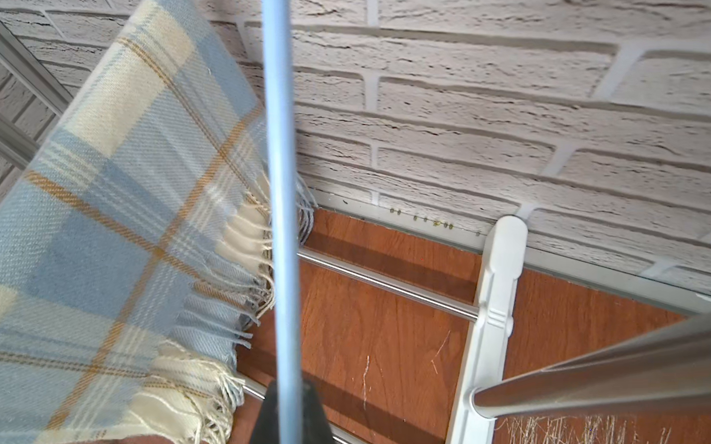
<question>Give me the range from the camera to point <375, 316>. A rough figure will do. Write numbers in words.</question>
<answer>forty-three centimetres</answer>
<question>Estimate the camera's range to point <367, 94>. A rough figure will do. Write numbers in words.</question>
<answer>thirty-four centimetres</answer>
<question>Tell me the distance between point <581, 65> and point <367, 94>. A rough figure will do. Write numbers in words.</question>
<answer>sixteen centimetres</answer>
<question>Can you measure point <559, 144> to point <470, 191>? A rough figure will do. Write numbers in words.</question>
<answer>eleven centimetres</answer>
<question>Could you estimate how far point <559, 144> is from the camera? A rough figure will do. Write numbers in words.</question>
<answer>thirty-three centimetres</answer>
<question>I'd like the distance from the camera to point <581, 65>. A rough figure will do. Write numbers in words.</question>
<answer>twenty-seven centimetres</answer>
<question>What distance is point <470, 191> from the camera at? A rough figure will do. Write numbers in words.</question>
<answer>forty-two centimetres</answer>
